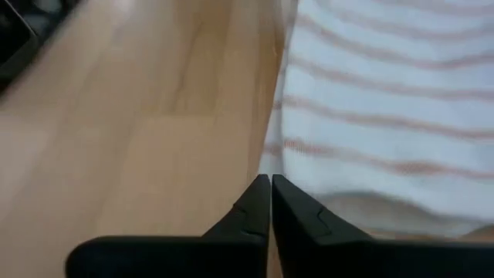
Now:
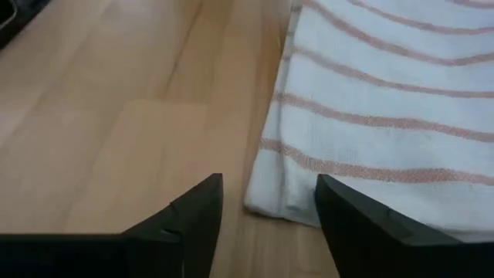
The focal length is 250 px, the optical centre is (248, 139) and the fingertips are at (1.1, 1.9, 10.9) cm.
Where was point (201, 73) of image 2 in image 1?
[205, 87]
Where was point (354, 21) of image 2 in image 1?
[344, 31]
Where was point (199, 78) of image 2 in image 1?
[204, 91]
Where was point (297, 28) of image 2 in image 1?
[292, 41]
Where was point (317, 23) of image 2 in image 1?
[310, 35]
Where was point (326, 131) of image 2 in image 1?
[324, 130]
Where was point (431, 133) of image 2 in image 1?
[423, 130]
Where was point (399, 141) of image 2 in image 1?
[393, 137]
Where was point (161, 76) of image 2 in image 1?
[169, 93]
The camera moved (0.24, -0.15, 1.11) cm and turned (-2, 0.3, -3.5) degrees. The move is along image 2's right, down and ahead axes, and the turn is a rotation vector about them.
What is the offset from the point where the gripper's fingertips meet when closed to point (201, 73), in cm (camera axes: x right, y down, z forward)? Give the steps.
Match in image 1: (205, 87)
Lens distortion: small
Without the rotation = (205, 87) rotated by (2, -0.3, 3.5) degrees = (207, 75)
Disparity in x = 207 - 201 = 6 px, too small to triangulate
Depth by eye ≈ 15.6 cm
Right of the camera = (x - centre x) * depth / focal length = (201 - 248) * 15.6 / 250 = -2.9 cm
Down from the camera = (y - centre y) * depth / focal length = (73 - 139) * 15.6 / 250 = -4.1 cm
From the fingertips = (right, down, depth) - fingertips = (-2.9, -4.1, 15.6) - (1.1, 1.9, 10.9) = (-4.0, -6.0, 4.7) cm
Between the fingers? no
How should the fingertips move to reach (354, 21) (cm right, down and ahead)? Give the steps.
Match in image 1: (344, 31)
Lens distortion: small
Without the rotation = (344, 31) rotated by (2, -0.3, 3.5) degrees = (351, 27)
Disparity in y = 27 - 21 = 6 px, too small to triangulate
Depth by eye ≈ 18.5 cm
Right of the camera ≈ 8.0 cm
Down from the camera ≈ -8.8 cm
From the fingertips = (right, down, depth) - fingertips = (8.0, -8.8, 18.5) - (1.1, 1.9, 10.9) = (6.9, -10.7, 7.6) cm
Between the fingers? no
